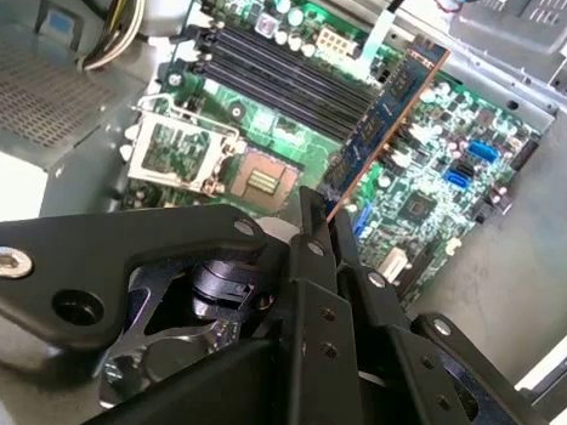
How much further from the camera does the surface at (310, 54) appear to be than the surface at (520, 418)?
(A) 132 millimetres
(B) 201 millimetres
Answer: B
Find the distance between the surface at (253, 96) and the camera.
(A) 473 millimetres
(B) 312 millimetres
(C) 719 millimetres
Answer: B
Ranking the surface at (28, 136) and the surface at (356, 228) by distance from the camera, which comes out farther?
(A) the surface at (28, 136)
(B) the surface at (356, 228)
Answer: B
Has the surface at (435, 165) got more than 800 millimetres of space between it and the camera?
(A) Yes
(B) No
Answer: B
